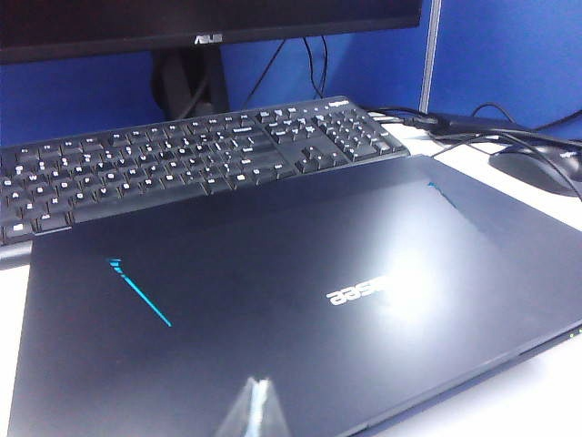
> Is the black mouse on the left or right of the gripper as seen in the photo? Tell me briefly.
right
> Robot, is the keyboard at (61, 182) under 60 cm from your finger tips?
Yes
> Quick check: fingertips to the black mouse, along the approach axis, how far? Tell me briefly.
About 34.7 cm, forward only.
